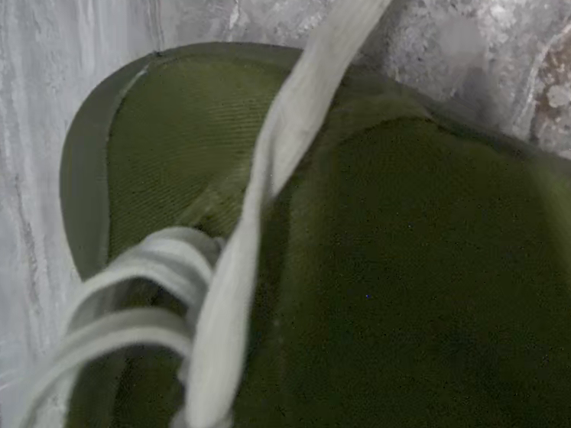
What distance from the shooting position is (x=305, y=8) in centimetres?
15.3

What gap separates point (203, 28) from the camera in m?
0.191

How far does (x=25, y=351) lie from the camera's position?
383 millimetres

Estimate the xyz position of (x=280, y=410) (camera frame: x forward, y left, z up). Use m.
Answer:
(0.082, -0.001, -0.026)

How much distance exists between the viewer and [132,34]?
22.6 centimetres

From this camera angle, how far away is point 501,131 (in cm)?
11.4

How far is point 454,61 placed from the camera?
0.394 ft

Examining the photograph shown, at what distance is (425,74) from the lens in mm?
127

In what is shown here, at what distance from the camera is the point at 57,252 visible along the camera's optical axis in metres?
0.320

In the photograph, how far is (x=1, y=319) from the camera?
40.1cm
